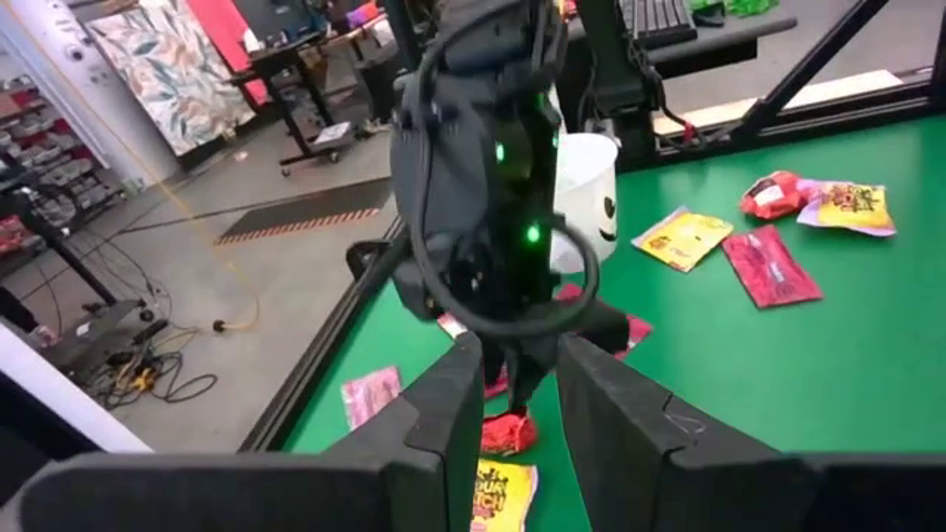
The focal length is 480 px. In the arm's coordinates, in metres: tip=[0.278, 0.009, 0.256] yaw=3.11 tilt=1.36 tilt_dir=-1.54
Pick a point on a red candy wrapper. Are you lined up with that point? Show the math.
Red candy wrapper: pixel (776, 281)
Spot straight below the gripper: below the image
Gap right in the image: about 0.207 m
Gap up in the image: about 0.287 m
Image right, in the arm's axes = (cos(yaw), sin(yaw)) = (cos(3.11), sin(3.11)) = (-1.000, 0.032)
Image up, in the arm's axes = (-sin(yaw), cos(yaw)) = (-0.032, -1.000)
Move = gap right * image right + gap up * image up = 0.207 * (-1.000, 0.032) + 0.287 * (-0.032, -1.000) = (-0.216, -0.280) m
Target = tip + move = (0.278, 0.009) + (-0.216, -0.280) = (0.062, -0.271) m
Length of the move = sqrt((-0.216)^2 + (-0.280)^2) = 0.354 m
Lined up (within 0.02 m)? 0.354 >= 0.02, so no
